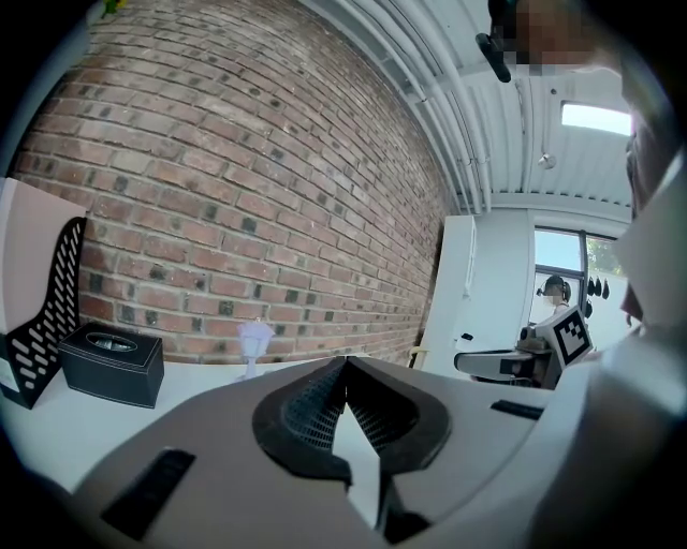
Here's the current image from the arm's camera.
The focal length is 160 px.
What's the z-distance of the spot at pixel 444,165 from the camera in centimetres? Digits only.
144
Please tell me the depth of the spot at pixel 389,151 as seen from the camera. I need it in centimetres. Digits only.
76
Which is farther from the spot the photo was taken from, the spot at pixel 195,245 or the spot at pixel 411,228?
spot at pixel 411,228
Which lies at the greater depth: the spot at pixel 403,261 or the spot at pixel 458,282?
spot at pixel 458,282
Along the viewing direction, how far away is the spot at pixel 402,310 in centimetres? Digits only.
105
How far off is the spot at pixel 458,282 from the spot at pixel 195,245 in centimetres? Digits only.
158
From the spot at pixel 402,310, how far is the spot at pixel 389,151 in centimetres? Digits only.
99
